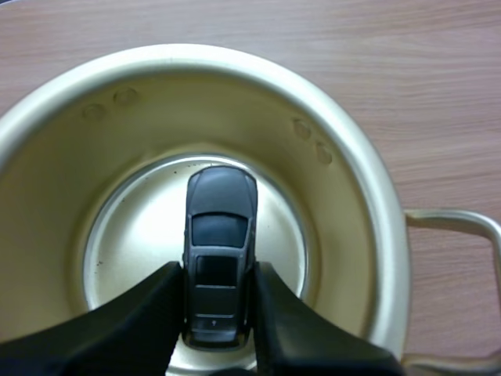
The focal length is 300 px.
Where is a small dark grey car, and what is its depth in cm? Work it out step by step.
Location: (219, 227)
Opposite edges: (213, 349), (223, 166)
Apparent size = sqrt((223 - 213)^2 + (349 - 166)^2) = 183 px
Real size ≈ 6.6 cm
Depth = focal length * real size / apparent size = 300 * 6.6 / 183 = 10.8 cm
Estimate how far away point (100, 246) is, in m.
0.169
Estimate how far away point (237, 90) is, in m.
0.133
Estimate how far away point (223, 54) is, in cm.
12.5
